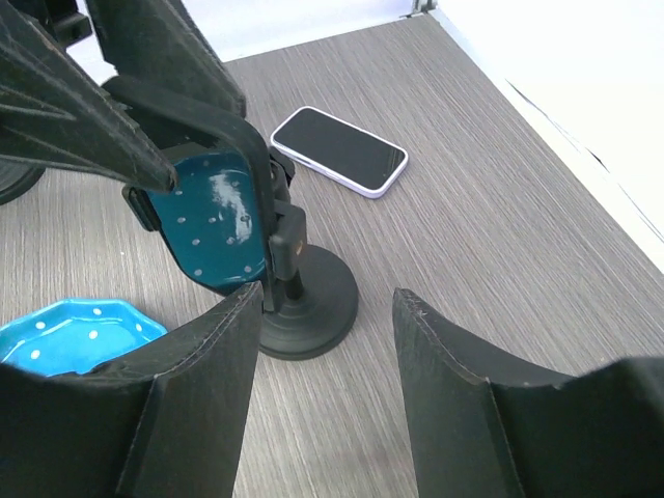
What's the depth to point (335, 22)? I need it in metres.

~0.654 m

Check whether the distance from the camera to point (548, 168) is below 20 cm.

no

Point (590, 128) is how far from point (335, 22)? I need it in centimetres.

~41.6 cm

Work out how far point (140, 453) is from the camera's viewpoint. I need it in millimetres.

~61 mm

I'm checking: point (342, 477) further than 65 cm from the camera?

no

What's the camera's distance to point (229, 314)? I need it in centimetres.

~11.0 cm

